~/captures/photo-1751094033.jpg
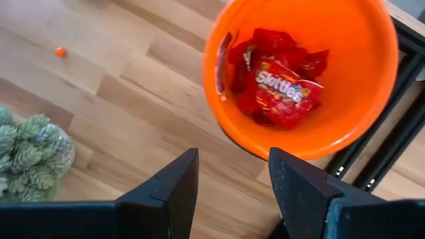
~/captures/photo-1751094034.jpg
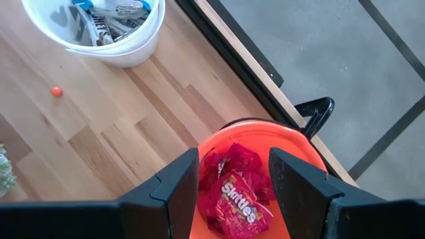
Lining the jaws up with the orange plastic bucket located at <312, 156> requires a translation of 3.7 inches to the right and 2.6 inches down.
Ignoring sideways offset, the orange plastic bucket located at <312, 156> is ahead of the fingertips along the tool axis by 4.4 inches.
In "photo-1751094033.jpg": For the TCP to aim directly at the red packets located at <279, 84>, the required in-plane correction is 2.3 inches to the right and 0.3 inches up.
